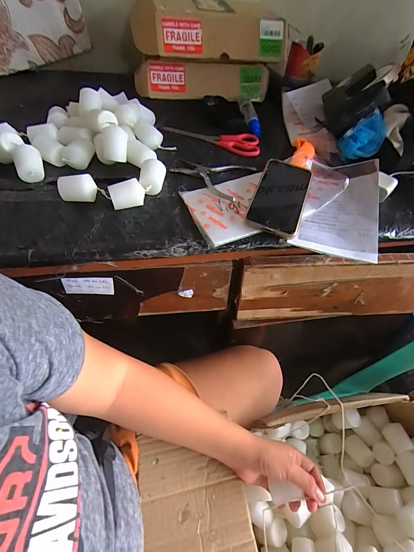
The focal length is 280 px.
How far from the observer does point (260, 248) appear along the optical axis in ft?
1.334

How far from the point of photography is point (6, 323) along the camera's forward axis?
0.208 m

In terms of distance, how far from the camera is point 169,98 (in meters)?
0.637

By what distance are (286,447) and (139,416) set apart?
0.694 ft

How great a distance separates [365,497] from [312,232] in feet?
1.510

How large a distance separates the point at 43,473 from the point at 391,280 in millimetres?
509

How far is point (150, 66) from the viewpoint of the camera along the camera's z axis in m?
0.590

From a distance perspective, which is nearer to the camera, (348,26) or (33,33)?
(33,33)

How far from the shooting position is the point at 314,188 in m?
0.464

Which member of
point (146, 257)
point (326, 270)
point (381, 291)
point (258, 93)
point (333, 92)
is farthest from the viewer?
point (258, 93)

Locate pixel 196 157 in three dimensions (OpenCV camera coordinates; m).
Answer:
(-0.019, -0.215, 0.507)

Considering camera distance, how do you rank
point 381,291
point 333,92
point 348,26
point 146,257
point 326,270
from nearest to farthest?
point 146,257, point 326,270, point 381,291, point 333,92, point 348,26

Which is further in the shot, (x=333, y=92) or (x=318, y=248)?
(x=333, y=92)

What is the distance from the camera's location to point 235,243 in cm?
39.1

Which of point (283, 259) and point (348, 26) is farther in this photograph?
point (348, 26)

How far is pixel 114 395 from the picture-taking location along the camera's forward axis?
13.60 inches

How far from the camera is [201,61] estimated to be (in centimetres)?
59.9

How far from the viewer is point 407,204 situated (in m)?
0.468

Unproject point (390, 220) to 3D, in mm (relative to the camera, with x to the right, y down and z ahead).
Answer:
(297, -90, 441)

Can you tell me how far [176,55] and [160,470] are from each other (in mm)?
736

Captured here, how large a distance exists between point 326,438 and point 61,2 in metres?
1.047

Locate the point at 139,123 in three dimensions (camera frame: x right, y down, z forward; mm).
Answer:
(-116, -262, 488)

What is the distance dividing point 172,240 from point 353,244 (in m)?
0.257
